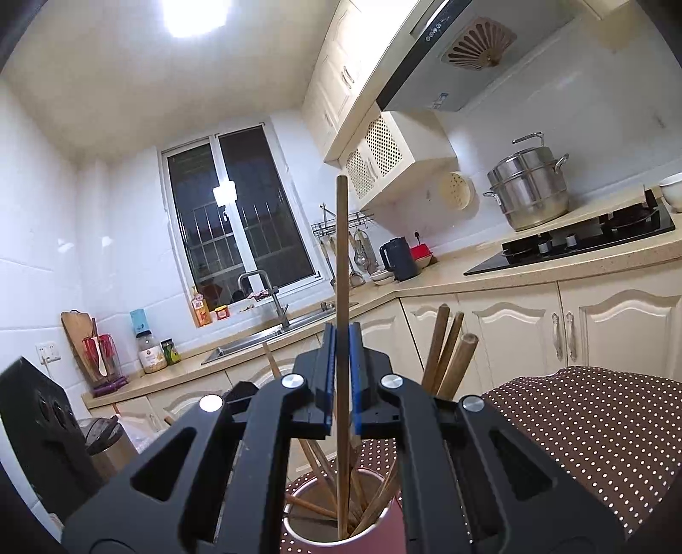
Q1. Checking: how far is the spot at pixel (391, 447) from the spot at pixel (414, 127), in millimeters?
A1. ~1271 millimeters

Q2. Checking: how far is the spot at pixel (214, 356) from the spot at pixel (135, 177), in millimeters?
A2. ~1311 millimeters

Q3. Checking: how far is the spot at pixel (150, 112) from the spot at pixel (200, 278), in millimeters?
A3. ~1159 millimeters

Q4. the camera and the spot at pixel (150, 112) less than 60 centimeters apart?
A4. no

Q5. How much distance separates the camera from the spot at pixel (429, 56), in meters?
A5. Maybe 0.619 meters.

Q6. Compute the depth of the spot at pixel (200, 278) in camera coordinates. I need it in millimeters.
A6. Roughly 1470 millimeters.

